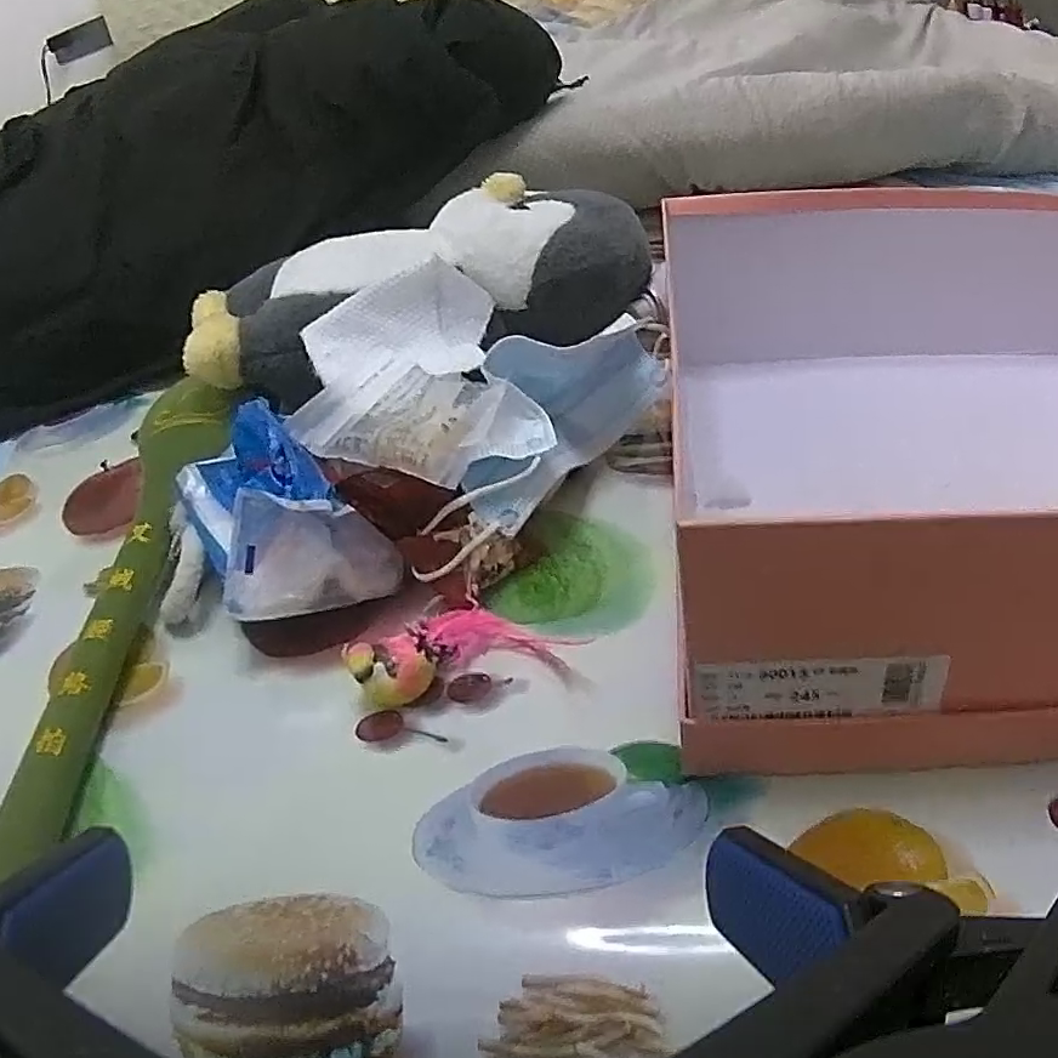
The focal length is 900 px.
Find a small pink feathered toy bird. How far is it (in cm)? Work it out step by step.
Pixel: (394, 672)
Opposite edges: (351, 673), (538, 637)
Size in the image = √((538 - 351)² + (673 - 637)²) = 190 px
Real size ≈ 8.9 cm
Distance = focal length × real size / size in the image = 900 × 8.9 / 190 = 42.2 cm
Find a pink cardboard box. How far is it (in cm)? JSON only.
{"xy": [995, 365], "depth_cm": 48.7}
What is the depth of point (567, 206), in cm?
55.6
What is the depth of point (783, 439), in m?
0.484
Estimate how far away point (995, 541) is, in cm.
23.6
